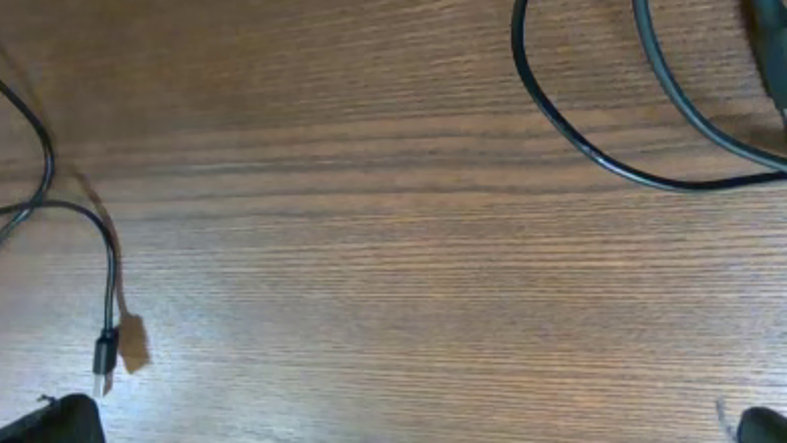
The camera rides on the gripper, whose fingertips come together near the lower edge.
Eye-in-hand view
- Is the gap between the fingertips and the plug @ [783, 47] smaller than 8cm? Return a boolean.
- false
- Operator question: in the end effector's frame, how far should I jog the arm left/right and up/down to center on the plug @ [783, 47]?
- 10.2cm to the right; 3.3cm up
